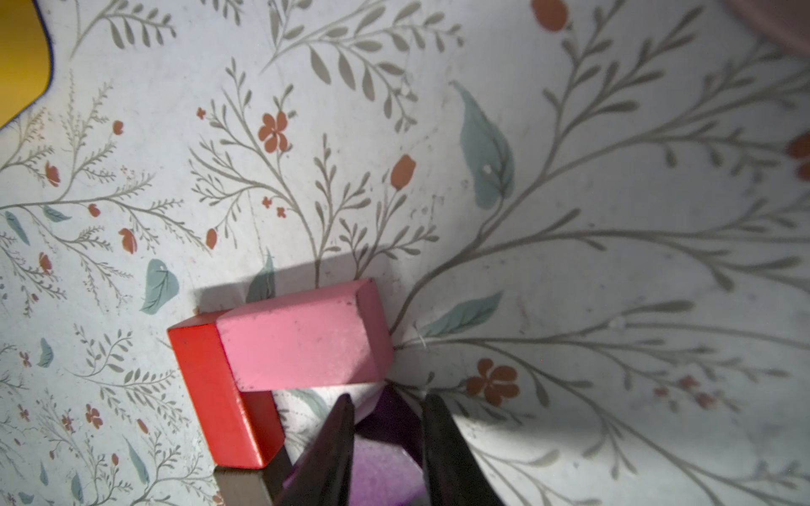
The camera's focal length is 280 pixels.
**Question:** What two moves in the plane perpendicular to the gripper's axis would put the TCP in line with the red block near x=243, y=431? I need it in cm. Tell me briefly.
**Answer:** Shift 6.1 cm to the left and 2.4 cm down.

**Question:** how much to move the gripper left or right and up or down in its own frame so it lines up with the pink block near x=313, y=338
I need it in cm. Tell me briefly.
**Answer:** Shift 2.6 cm to the left and 2.2 cm up.

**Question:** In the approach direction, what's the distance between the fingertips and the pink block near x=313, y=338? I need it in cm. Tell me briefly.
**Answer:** Roughly 0.7 cm ahead of the tips.

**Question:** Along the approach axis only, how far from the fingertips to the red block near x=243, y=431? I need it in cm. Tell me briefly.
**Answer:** Approximately 0.8 cm.

